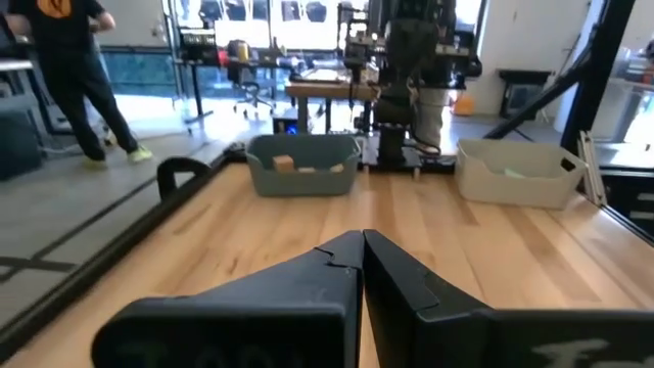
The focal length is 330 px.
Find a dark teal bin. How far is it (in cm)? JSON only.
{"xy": [317, 151], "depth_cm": 68.4}
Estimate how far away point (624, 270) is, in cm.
42.2
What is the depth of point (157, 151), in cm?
330.8
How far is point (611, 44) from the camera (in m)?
0.58
